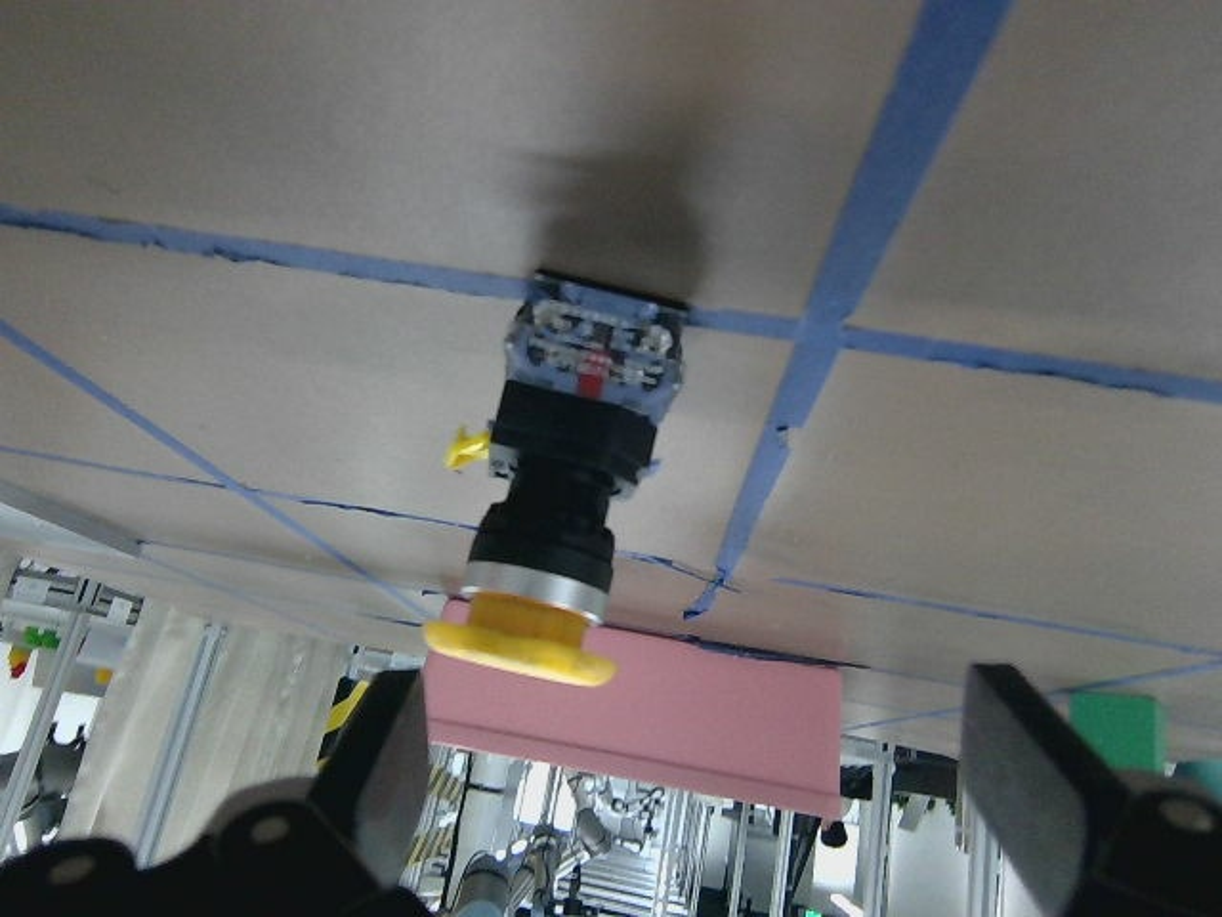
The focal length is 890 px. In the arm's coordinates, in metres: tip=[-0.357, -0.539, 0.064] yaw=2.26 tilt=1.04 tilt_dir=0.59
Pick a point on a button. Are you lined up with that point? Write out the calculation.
Button: at (566, 507)
Where the gripper would land if lowered vertically: (744, 310)
Offset right in the image ≈ -0.029 m
Offset up in the image ≈ -0.005 m
Image right, in the arm's axes = (cos(yaw), sin(yaw)) = (cos(2.26), sin(2.26)) = (-0.636, 0.772)
Image up, in the arm's axes = (-sin(yaw), cos(yaw)) = (-0.772, -0.636)
Move = offset right × image right + offset up × image up = -0.029 × (-0.636, 0.772) + (-0.005) × (-0.772, -0.636) = (0.022, -0.019) m
Target = tip + move = (-0.357, -0.539) + (0.022, -0.019) = (-0.335, -0.558) m
Length of the move = √(0.022² + (-0.019)²) = 0.029 m
Lined up (within 0.02 m)? 0.029 ≥ 0.02, so no
